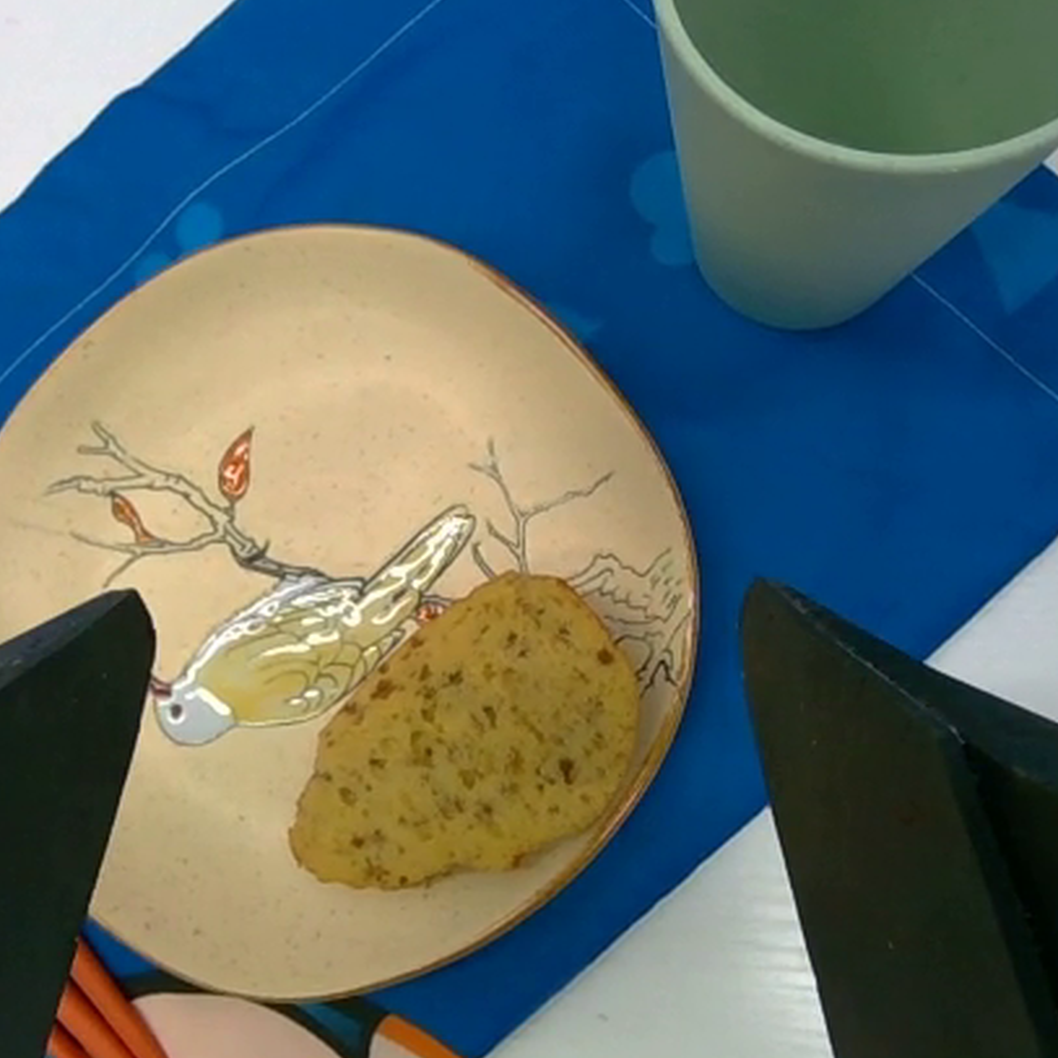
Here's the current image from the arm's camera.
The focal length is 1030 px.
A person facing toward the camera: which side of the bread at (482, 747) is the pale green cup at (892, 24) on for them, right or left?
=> left
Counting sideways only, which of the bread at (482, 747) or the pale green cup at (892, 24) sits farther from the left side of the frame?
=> the pale green cup
